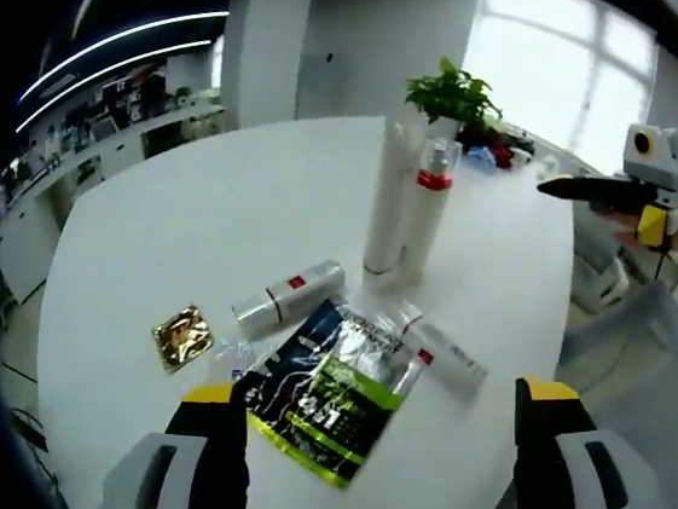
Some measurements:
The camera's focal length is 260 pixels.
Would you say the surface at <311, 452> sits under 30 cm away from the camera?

Yes.

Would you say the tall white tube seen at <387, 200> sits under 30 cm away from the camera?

Yes.

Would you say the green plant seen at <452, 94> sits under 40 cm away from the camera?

No.

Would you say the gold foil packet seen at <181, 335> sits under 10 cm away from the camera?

No.

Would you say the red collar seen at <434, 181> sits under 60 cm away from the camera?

Yes.

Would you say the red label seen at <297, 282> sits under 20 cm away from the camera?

No.

